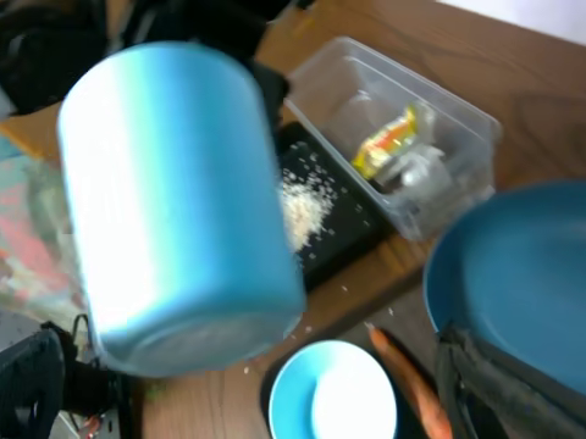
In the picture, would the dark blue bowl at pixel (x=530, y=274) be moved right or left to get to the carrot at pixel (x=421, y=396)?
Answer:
left
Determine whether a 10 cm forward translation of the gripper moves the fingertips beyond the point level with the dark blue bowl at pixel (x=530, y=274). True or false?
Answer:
false
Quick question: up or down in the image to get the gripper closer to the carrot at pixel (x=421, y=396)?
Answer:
down
